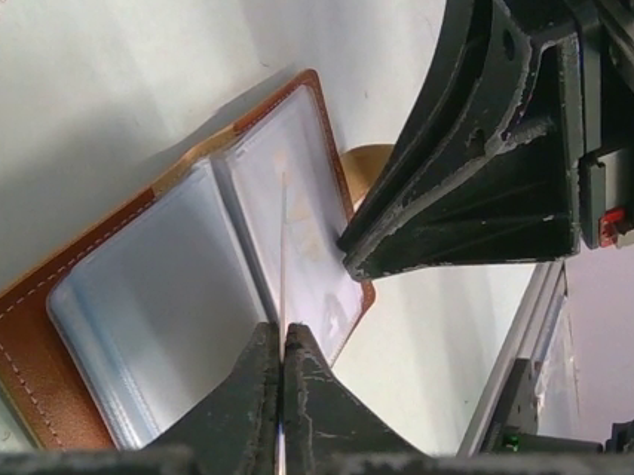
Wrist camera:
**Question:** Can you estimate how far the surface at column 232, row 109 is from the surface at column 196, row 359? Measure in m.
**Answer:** about 0.082 m

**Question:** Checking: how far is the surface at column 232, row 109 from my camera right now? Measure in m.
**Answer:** about 0.204 m

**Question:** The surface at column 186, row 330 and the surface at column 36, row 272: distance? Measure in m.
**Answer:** about 0.045 m

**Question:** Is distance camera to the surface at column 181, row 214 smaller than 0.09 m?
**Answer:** no

